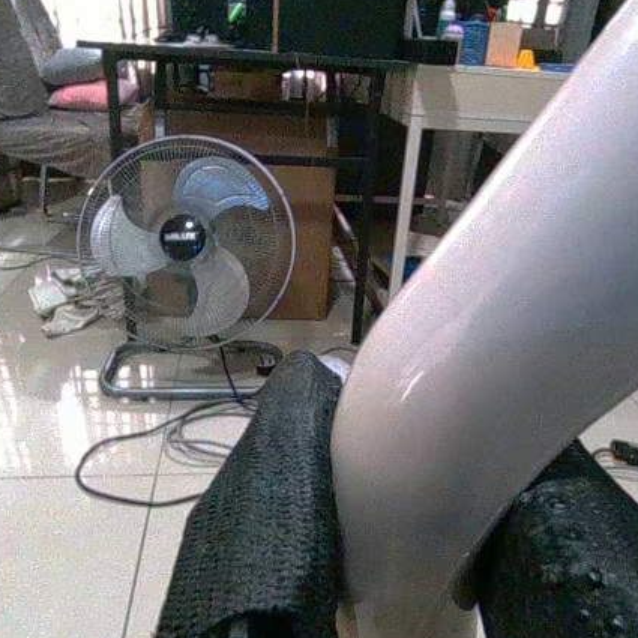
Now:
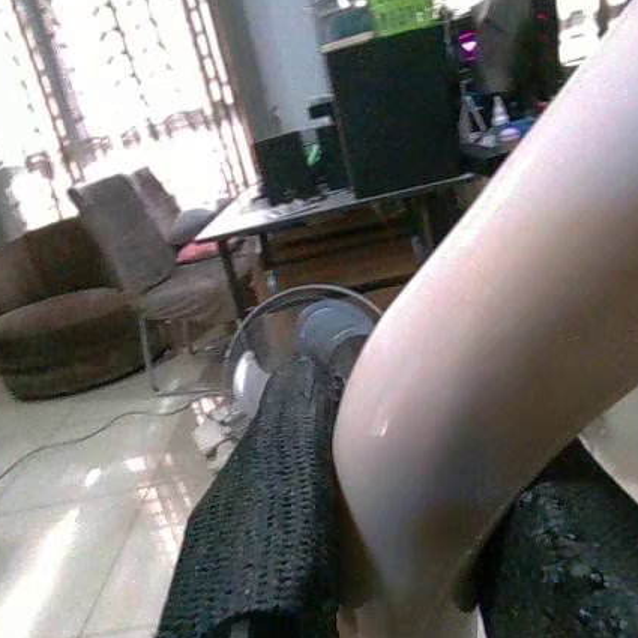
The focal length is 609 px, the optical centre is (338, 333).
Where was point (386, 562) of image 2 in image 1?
moved
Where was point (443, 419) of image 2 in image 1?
moved
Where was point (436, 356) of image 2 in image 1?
moved
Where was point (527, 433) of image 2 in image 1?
on the gripper
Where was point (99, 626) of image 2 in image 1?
out of view
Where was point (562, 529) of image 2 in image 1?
on the gripper
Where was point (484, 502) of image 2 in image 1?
on the gripper
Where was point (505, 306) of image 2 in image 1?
moved
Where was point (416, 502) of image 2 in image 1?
moved
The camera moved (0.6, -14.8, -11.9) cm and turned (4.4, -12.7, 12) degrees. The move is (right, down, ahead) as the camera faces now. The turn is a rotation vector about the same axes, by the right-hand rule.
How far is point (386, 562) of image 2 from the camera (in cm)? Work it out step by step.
Match in image 1: it moved, so can't triangulate
Depth by eye ≈ 6.6 cm
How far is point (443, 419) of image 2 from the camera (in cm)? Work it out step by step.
Match in image 1: it moved, so can't triangulate
Depth by eye ≈ 6.1 cm
